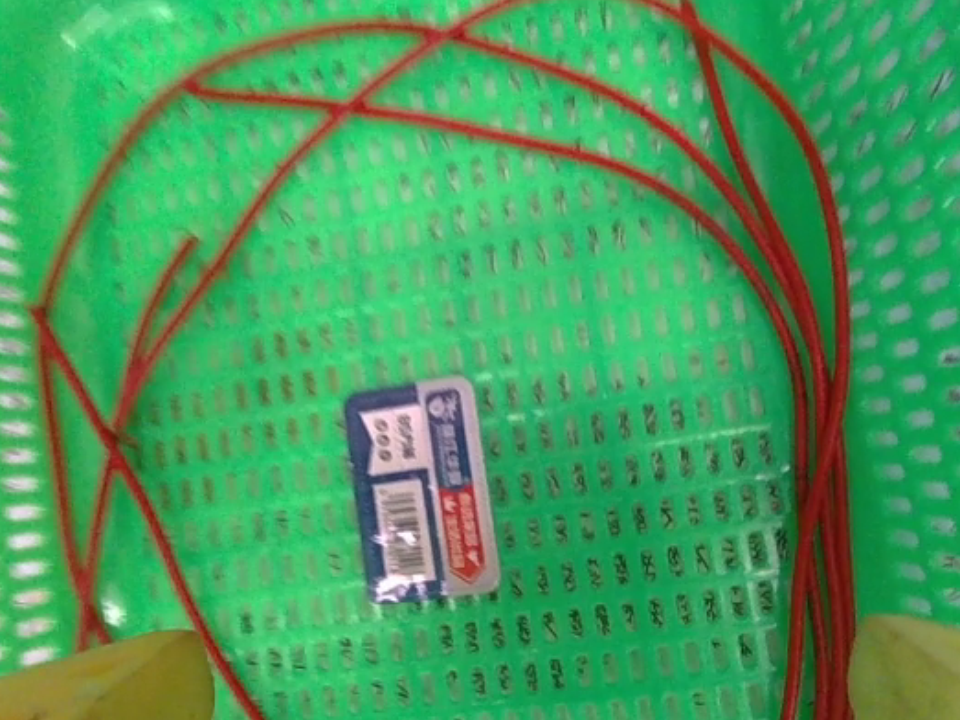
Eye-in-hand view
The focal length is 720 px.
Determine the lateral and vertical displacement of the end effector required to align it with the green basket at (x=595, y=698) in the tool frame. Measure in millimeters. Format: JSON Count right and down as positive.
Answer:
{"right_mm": 18, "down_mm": 72}
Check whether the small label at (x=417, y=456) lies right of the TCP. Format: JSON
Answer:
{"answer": false}
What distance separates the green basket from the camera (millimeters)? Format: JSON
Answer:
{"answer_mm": 176}
